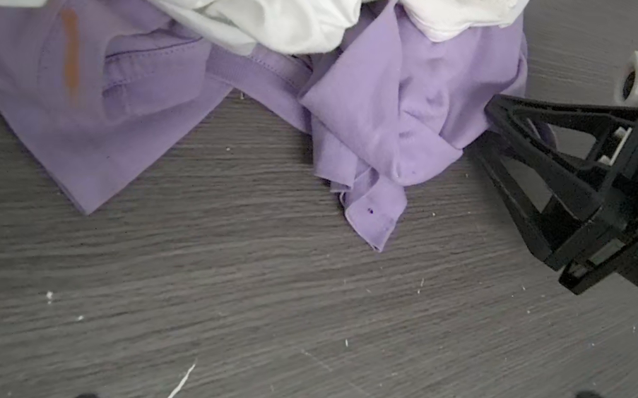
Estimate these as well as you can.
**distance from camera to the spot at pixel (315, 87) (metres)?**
Around 0.213 m

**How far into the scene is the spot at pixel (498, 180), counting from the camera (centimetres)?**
Around 29.7 cm

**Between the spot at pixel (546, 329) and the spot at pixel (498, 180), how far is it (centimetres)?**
Around 10.8 cm

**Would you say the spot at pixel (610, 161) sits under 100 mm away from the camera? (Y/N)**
N

